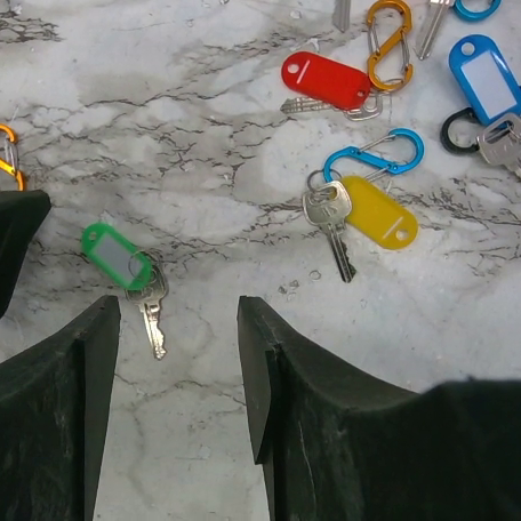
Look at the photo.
[request] If the blue tag seen at 482,72 and the green tag seen at 106,247 exchange spots in this image, where does the green tag seen at 106,247 sit relative to the blue tag seen at 482,72, right or left?
[reply] Right.
[request] If the green tag seen at 106,247 and the blue tag seen at 482,72 are sorted by x with reverse=False, which ends up last, the blue tag seen at 482,72 or the green tag seen at 106,247?
[reply] The blue tag.
